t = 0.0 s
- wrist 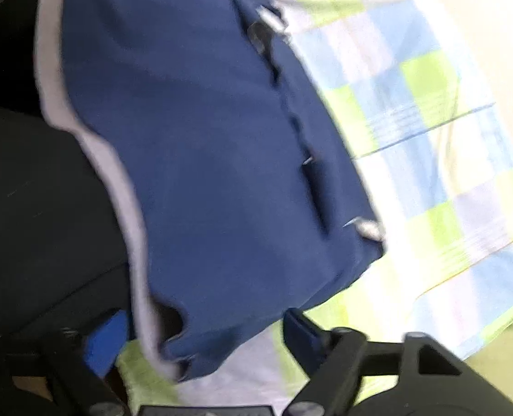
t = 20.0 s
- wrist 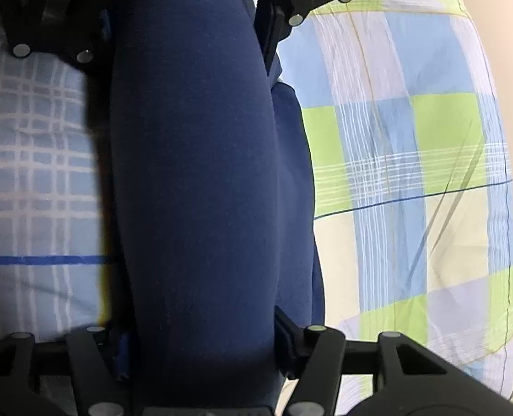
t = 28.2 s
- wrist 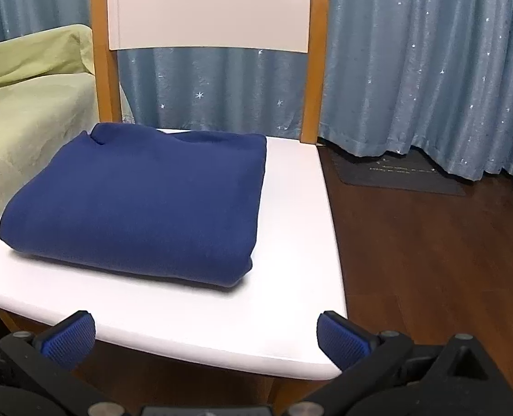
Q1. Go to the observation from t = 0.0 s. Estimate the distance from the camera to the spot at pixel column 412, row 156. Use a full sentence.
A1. The camera is 67.3 cm from the spot at pixel column 412, row 156.

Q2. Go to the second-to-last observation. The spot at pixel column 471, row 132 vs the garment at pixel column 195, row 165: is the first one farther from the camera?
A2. Yes.

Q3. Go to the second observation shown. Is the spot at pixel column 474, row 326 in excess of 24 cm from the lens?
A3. Yes.

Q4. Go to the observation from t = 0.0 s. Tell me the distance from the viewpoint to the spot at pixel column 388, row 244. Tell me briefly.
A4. About 61.9 cm.

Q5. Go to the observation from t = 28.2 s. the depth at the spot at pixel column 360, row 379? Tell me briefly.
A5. 7.0 cm from the camera.

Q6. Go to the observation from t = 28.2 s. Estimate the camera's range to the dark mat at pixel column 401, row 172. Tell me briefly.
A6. It's roughly 151.7 cm from the lens.

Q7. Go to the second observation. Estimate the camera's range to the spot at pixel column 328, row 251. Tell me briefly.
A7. Approximately 43.6 cm.

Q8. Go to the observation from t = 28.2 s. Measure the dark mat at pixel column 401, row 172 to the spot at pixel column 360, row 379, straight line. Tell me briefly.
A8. Best guess: 160.7 cm.

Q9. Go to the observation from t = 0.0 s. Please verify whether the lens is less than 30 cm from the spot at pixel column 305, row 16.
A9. No.

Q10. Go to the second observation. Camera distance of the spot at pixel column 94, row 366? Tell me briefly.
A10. About 6.9 cm from the camera.

